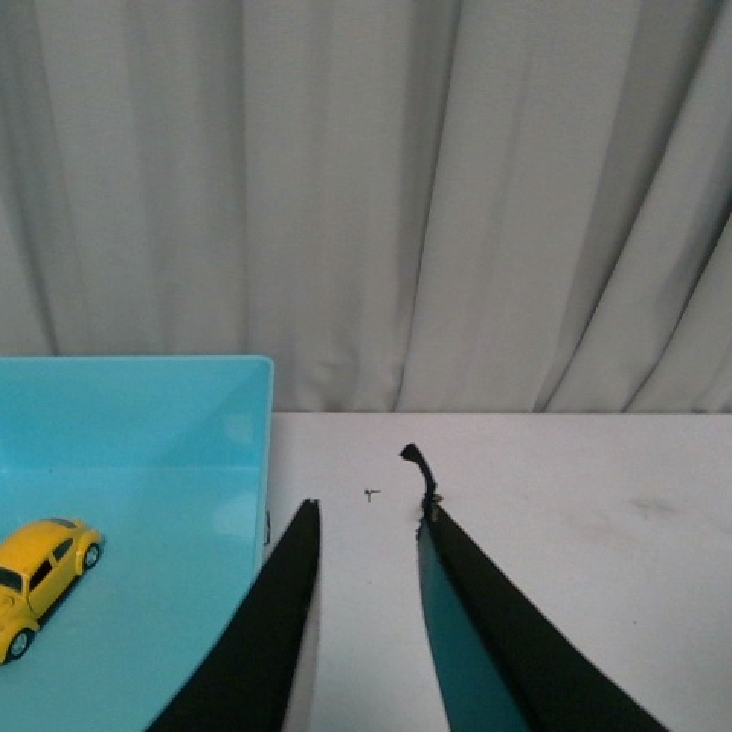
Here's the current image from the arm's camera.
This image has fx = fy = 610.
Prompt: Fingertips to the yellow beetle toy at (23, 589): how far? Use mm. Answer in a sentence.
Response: The yellow beetle toy at (23, 589) sits 322 millimetres from the gripper's fingertips.

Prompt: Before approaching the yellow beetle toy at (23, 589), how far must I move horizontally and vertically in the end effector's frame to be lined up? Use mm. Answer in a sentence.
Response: To center the yellow beetle toy at (23, 589) on the tool axis, the gripper moves 172 millimetres left and 216 millimetres down.

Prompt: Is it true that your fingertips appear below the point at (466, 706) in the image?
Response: No.

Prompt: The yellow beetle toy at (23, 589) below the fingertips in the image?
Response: Yes.

